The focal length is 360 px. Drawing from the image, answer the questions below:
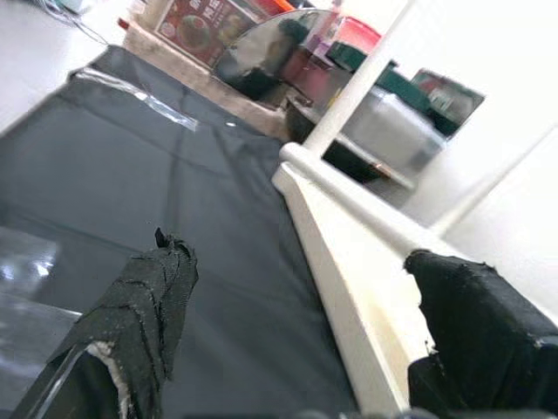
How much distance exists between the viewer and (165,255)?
0.086 m

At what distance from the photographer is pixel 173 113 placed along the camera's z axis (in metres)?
0.551

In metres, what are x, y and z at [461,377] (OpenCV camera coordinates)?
(0.039, 0.037, 0.077)

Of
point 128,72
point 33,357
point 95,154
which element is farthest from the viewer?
point 128,72

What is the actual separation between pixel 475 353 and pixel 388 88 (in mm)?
912

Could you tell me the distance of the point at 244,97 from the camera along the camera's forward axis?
1.092 meters

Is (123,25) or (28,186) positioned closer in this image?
(28,186)

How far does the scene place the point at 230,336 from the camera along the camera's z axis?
0.850ft

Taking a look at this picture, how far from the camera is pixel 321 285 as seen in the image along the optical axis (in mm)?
417

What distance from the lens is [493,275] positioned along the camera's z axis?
7.7cm

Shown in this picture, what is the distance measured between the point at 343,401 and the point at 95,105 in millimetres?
407

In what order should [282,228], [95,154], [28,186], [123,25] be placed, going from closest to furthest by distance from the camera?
[28,186] → [95,154] → [282,228] → [123,25]

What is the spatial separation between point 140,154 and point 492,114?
2.825 feet

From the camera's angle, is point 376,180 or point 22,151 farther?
point 376,180

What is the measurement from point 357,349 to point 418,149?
28.33 inches

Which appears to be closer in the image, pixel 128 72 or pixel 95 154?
pixel 95 154

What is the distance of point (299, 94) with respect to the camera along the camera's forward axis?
1130 mm

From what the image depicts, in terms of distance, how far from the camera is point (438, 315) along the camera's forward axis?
8.8 centimetres

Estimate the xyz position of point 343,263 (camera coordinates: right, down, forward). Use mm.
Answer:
(74, 67, 436)

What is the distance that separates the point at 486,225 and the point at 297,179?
511 mm

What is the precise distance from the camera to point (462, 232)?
0.857m

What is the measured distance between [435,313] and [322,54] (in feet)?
3.750

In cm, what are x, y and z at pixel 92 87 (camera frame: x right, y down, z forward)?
(-24.4, -15.4, 44.9)
